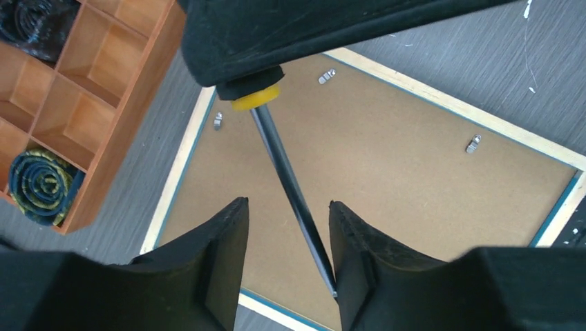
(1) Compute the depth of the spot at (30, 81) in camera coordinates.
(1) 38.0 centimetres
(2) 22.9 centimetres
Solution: (1)
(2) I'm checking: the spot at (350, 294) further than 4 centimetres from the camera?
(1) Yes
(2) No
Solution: (1)
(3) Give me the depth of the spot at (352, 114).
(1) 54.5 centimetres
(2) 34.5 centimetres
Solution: (2)
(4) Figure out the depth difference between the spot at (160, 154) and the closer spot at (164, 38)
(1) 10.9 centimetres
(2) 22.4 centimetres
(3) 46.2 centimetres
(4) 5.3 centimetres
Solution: (4)
